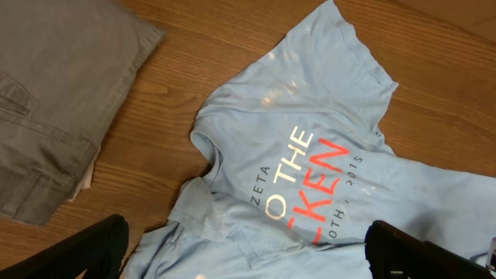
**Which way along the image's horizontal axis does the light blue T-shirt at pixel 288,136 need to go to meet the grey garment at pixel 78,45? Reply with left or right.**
left

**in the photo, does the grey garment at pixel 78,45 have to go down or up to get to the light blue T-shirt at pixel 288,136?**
down

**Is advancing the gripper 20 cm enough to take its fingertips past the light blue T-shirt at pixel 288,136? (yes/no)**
no

